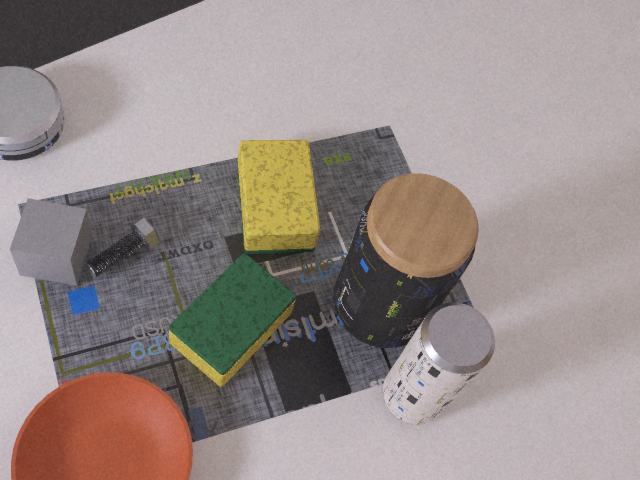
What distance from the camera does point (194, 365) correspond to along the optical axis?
0.675 metres

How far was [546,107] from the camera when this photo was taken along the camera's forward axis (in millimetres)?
861

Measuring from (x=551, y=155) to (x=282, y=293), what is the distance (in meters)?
0.330

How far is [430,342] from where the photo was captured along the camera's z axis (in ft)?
1.865

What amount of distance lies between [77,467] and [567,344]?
0.423 metres

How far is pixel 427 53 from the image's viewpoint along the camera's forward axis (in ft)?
2.861

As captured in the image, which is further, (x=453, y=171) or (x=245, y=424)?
(x=453, y=171)

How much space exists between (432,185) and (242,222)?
20.0 centimetres

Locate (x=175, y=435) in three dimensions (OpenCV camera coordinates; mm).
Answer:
(-110, 149, 631)

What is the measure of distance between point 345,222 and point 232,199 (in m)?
0.105

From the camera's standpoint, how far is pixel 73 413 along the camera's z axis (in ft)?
2.082

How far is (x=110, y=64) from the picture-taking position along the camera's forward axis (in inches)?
31.71

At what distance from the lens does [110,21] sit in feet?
3.878

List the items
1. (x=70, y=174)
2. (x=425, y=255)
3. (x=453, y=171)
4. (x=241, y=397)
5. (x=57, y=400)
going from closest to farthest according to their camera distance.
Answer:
(x=425, y=255), (x=57, y=400), (x=241, y=397), (x=70, y=174), (x=453, y=171)

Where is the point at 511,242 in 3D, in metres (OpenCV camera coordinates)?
(0.179, 0.002, 0.776)

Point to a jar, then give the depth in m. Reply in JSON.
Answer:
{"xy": [404, 258], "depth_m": 0.578}

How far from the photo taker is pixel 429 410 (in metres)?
0.640

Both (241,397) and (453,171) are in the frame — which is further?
(453,171)

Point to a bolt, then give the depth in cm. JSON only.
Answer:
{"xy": [124, 247], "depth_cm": 69.5}
